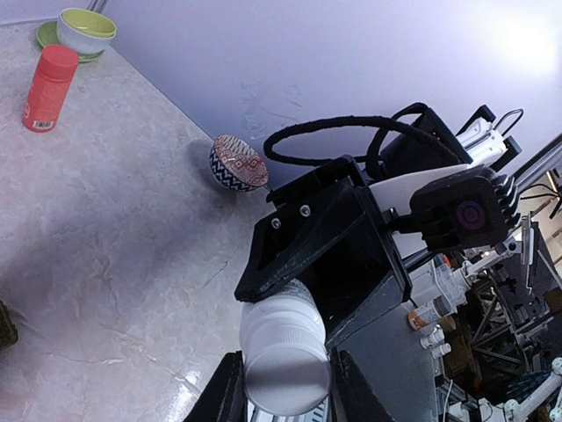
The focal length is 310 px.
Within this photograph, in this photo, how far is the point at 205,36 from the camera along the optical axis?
1.923ft

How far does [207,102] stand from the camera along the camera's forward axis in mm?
659

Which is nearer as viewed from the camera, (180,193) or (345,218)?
(345,218)

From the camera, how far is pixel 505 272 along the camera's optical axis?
3412mm

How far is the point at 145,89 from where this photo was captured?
54.3cm

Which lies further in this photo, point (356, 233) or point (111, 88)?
point (111, 88)

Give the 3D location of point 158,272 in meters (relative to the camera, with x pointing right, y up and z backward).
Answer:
(-0.146, -0.072, -0.342)

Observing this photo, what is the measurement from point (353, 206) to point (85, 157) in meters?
0.36

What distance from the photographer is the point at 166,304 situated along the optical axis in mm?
324

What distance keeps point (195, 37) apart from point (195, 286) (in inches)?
20.84

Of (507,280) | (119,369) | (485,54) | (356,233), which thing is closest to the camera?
(356,233)

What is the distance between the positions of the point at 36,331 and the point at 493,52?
2.739 feet

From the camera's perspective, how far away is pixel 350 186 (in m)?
0.16

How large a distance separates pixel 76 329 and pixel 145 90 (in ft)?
1.54

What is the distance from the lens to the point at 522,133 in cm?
54.2

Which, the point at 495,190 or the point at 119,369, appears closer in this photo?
the point at 495,190

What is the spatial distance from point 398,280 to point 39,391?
0.952ft

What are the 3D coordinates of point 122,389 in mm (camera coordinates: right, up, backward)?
(-148, -165, -229)

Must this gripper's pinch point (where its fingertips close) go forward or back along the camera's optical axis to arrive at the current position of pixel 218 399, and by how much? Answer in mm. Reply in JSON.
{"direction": "back", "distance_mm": 28}

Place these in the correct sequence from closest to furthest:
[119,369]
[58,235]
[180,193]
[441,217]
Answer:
[441,217] < [119,369] < [58,235] < [180,193]

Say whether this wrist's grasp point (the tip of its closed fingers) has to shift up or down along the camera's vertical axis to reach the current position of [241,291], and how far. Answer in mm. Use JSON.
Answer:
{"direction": "up", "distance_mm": 19}

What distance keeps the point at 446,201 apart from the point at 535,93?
0.65 meters

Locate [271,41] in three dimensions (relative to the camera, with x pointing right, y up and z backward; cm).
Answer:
(-2.1, 34.7, -57.1)

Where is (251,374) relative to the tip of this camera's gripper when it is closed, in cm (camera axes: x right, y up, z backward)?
(-1.0, 0.2, 1.1)

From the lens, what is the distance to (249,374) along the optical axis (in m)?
0.08

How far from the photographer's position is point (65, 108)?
1.208ft

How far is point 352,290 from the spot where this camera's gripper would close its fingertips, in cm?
7.7
